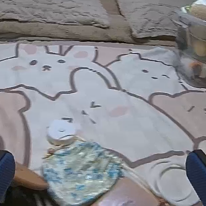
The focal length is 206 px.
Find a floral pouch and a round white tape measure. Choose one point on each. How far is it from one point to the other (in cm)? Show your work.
Floral pouch: at (82, 172), depth ≈ 26.7 cm
Round white tape measure: at (61, 131), depth ≈ 34.8 cm
Gap across the image ≈ 6.0 cm
Depth gap = 34.8 − 26.7 = 8.1 cm
Distance = √(gap across the image² + depth gap²) = √(6.0² + 8.1²) = 10.1 cm
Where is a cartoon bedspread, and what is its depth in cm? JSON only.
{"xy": [93, 71], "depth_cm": 57.4}
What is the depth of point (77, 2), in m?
0.872
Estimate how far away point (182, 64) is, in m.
0.636
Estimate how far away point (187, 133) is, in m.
0.386
